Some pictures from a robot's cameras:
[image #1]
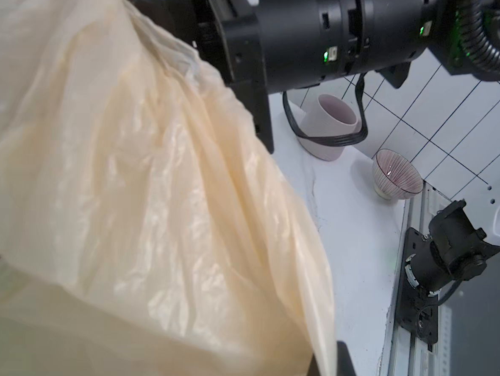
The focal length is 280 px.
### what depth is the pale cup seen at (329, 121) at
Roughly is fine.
approx. 497mm

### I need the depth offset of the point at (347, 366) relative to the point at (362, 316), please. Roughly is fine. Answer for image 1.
approx. -291mm

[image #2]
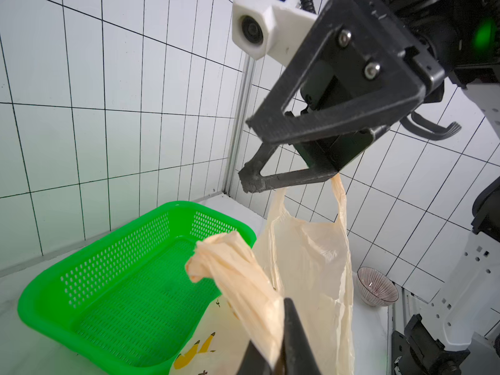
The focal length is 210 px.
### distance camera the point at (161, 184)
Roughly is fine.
approx. 698mm

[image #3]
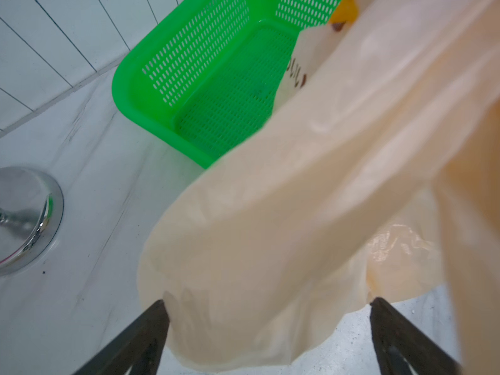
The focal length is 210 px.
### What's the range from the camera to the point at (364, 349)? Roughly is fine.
approx. 250mm

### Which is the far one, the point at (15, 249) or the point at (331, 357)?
the point at (15, 249)

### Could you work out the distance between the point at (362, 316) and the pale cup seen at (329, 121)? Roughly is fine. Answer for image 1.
approx. 307mm

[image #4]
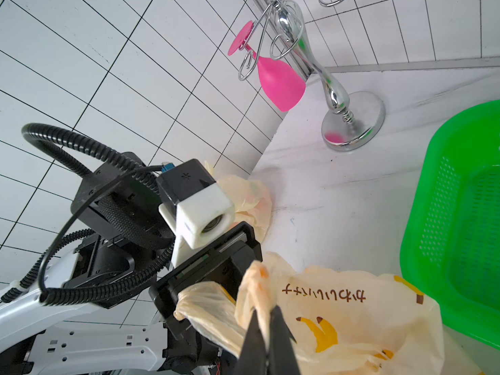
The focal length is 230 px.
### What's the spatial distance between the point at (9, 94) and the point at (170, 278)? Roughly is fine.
approx. 538mm

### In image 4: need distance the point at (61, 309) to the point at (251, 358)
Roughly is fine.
approx. 313mm

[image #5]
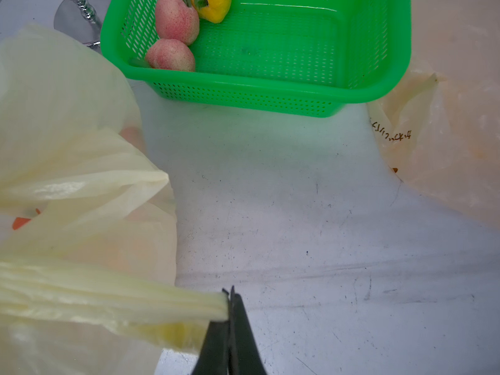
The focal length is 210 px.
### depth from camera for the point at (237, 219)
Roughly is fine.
approx. 301mm

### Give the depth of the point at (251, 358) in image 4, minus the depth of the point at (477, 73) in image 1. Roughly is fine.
-66mm

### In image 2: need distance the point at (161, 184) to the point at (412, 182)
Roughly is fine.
approx. 761mm

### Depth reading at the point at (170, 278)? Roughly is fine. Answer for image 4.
approx. 189mm

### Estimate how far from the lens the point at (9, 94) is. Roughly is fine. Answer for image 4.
approx. 472mm

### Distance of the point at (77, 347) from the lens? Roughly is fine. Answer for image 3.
approx. 268mm

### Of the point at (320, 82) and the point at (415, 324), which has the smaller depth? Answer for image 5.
the point at (415, 324)

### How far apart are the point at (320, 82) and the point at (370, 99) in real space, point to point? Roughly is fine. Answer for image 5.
approx. 133mm

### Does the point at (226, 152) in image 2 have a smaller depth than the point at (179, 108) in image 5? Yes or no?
no

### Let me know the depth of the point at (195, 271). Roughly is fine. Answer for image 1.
approx. 72mm

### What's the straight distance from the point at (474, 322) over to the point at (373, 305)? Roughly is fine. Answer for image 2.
approx. 258mm

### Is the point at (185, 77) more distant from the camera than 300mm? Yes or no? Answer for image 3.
yes

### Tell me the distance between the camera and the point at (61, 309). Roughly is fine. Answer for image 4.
approx. 278mm

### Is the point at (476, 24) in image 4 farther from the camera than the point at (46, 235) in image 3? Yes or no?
yes

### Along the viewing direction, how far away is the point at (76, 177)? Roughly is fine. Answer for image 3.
approx. 340mm

